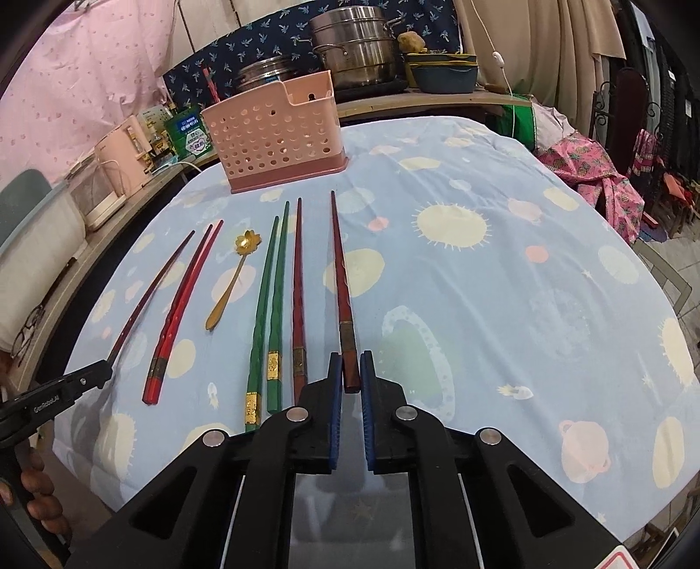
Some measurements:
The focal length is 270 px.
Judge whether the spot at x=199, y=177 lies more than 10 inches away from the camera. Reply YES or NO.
YES

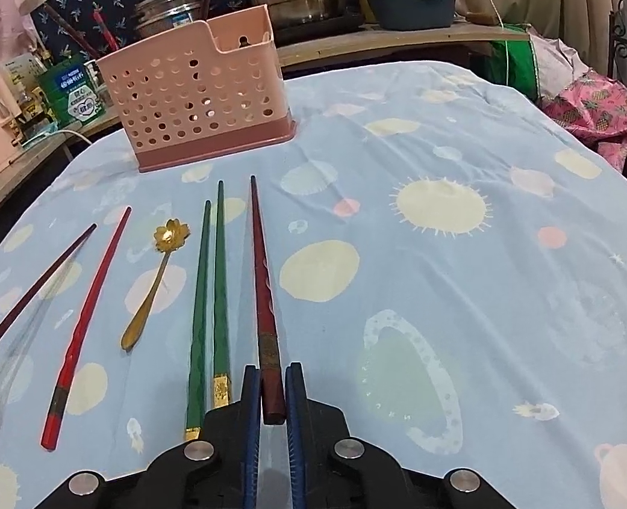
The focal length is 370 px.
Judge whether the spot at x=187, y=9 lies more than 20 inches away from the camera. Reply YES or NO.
YES

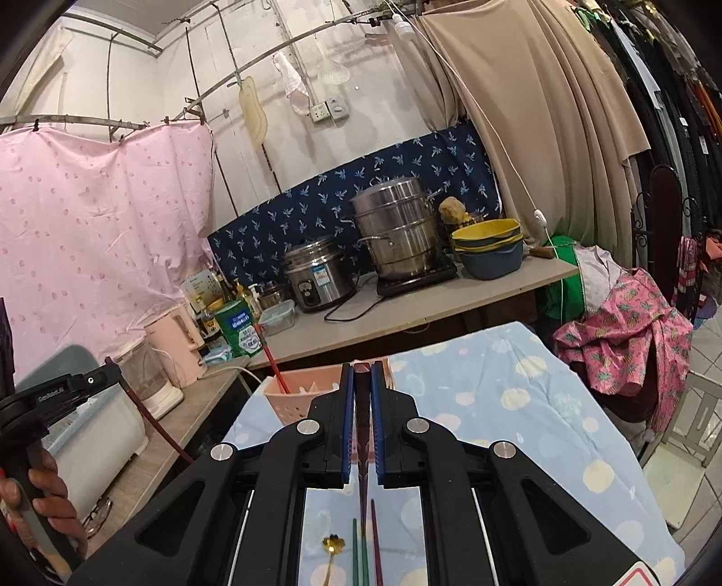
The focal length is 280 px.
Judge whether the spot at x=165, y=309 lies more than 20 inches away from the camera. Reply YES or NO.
YES

